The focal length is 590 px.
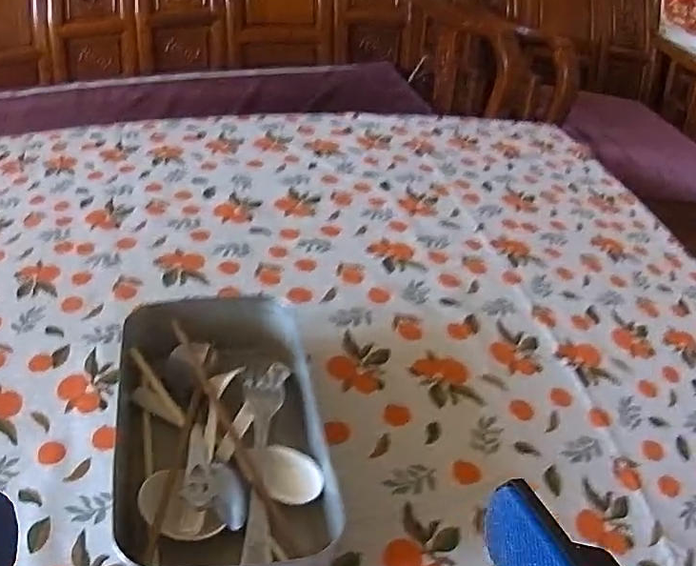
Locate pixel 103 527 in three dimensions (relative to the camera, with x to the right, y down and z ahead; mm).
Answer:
(-149, 152, 318)

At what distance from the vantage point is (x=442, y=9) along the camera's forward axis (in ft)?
4.032

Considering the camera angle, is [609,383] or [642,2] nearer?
[609,383]

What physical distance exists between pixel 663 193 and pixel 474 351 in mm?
898

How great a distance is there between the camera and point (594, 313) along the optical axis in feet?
1.811

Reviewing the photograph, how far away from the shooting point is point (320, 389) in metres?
0.436

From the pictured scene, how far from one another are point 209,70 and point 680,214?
117.4 cm

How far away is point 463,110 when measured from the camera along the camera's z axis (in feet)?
3.865

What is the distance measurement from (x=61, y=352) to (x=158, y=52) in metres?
1.136

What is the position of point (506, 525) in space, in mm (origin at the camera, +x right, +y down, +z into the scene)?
(34, 49, 110)

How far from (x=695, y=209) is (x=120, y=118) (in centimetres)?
127.2

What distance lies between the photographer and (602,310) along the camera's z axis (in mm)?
557

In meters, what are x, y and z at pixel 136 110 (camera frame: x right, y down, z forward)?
(-0.434, -0.373, 1.142)

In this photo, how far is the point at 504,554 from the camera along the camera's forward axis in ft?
0.357

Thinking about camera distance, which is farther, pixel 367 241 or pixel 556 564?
pixel 367 241

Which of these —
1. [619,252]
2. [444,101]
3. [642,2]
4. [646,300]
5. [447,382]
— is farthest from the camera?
[642,2]

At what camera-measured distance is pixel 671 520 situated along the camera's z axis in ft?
1.199

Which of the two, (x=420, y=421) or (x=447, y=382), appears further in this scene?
(x=447, y=382)

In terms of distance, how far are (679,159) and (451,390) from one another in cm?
111.0

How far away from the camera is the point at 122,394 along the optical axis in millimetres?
348

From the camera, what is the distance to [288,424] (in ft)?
1.316

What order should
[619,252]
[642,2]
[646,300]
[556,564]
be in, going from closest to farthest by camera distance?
1. [556,564]
2. [646,300]
3. [619,252]
4. [642,2]

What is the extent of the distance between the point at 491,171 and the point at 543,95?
0.456 m
